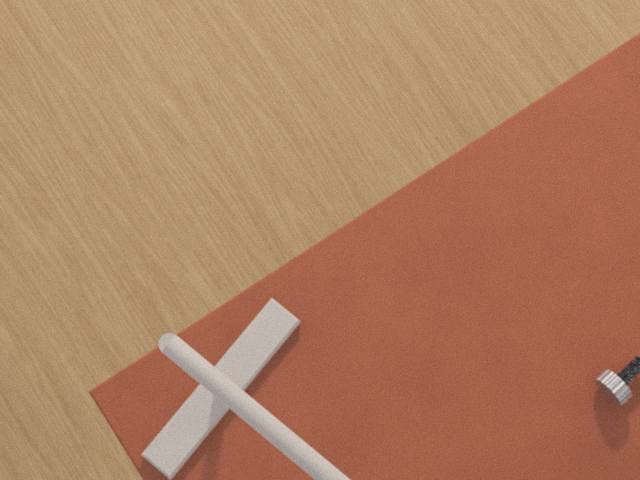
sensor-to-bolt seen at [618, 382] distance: 0.856 meters
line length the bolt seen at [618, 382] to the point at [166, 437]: 0.355 meters
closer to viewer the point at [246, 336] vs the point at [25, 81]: The point at [246, 336]
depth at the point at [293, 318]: 0.881 meters
